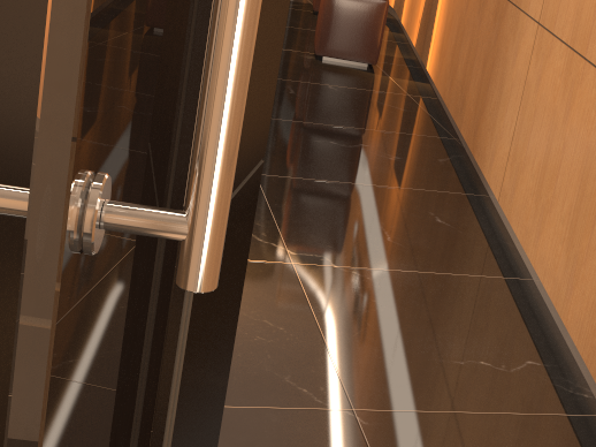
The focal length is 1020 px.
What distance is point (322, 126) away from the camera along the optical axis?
5.72m

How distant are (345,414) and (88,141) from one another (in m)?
2.42

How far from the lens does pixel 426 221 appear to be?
14.7ft

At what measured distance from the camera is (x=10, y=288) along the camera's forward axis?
1541mm

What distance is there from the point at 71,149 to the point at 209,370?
1.28 m

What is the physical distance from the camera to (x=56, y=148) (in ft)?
1.68

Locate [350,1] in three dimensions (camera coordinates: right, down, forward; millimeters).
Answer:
(374, -1599, 7278)

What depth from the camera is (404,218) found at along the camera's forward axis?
14.7ft

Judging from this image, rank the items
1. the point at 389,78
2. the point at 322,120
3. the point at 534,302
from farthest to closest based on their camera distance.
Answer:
the point at 389,78 → the point at 322,120 → the point at 534,302

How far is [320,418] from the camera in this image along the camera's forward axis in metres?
2.85

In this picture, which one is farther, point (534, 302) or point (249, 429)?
point (534, 302)

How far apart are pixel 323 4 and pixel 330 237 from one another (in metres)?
3.58

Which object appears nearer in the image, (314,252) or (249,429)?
(249,429)

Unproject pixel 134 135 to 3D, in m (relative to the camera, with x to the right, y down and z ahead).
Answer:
(-0.12, -0.06, 0.74)

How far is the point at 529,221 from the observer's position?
4.01 m

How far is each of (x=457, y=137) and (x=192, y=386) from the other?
4532 millimetres

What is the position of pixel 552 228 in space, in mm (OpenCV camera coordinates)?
(933, 21, 3689)

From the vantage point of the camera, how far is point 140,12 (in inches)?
26.2

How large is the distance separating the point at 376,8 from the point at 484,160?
267 centimetres

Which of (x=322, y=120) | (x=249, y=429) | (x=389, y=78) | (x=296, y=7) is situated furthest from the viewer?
(x=296, y=7)

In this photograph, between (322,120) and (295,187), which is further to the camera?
(322,120)

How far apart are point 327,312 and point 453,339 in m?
0.43

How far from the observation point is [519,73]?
177 inches
